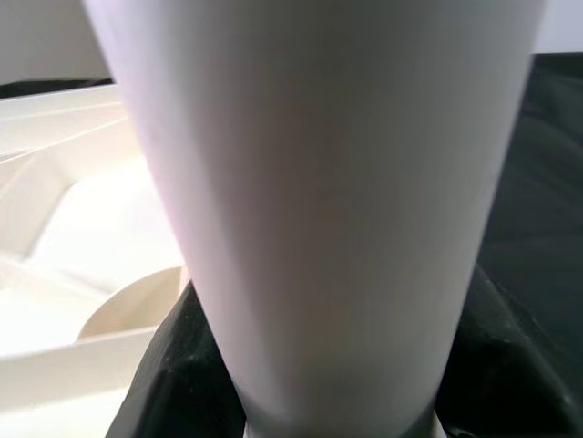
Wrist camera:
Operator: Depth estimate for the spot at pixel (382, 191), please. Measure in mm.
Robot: 46mm
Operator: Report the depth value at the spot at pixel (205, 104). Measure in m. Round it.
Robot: 0.04m
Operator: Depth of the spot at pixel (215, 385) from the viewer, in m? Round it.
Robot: 0.06m
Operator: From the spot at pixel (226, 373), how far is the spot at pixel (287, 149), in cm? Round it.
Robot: 4cm
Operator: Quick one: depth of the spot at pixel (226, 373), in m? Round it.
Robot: 0.06m
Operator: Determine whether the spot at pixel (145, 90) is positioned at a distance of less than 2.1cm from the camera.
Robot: No
